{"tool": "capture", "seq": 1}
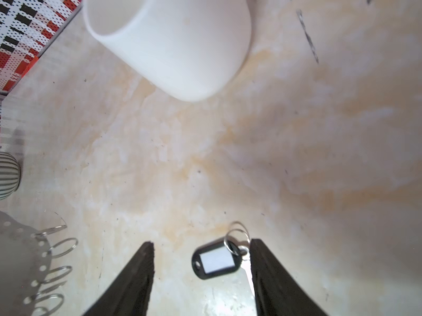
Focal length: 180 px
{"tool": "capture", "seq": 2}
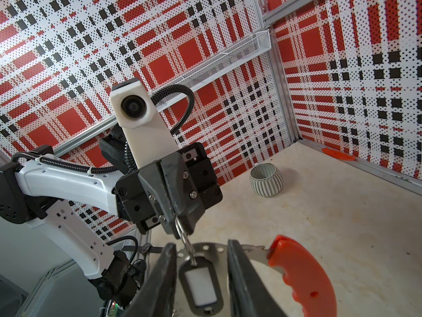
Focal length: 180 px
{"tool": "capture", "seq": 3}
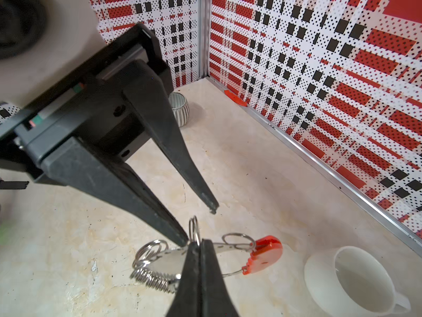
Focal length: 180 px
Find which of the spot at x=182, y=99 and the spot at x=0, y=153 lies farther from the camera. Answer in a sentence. That's the spot at x=182, y=99.
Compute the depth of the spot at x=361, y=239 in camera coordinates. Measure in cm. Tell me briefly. Estimated at 39.8 centimetres.
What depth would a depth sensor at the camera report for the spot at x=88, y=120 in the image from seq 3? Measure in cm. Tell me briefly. Around 8.4 centimetres.
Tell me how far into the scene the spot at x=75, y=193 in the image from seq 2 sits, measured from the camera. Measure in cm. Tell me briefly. Estimated at 30.1 centimetres.
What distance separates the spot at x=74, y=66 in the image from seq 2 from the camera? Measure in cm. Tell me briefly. Estimated at 55.0 centimetres.
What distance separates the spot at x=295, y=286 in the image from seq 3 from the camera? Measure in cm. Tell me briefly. 33.8 centimetres.
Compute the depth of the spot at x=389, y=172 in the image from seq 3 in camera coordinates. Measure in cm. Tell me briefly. Roughly 43.6 centimetres.
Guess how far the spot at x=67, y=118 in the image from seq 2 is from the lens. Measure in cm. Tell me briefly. Close to 59.4 centimetres.
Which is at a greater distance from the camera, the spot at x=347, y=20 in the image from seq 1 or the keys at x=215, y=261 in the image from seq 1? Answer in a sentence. My answer is the keys at x=215, y=261 in the image from seq 1.
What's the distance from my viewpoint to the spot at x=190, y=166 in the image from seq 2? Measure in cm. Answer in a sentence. Its depth is about 19.9 centimetres.
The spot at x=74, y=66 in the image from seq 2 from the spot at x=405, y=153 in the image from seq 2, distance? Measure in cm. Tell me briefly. Close to 98.2 centimetres.
